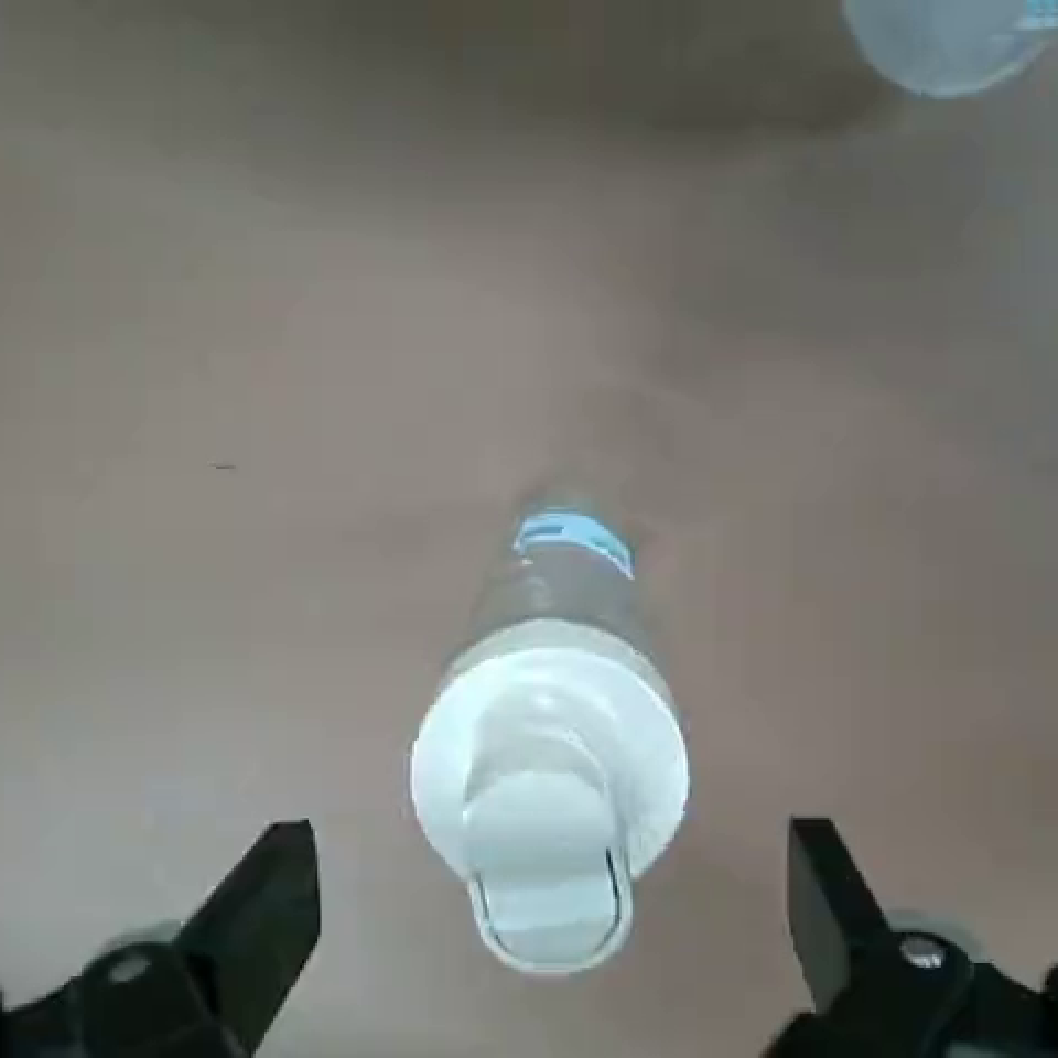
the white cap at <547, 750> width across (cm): 5.8
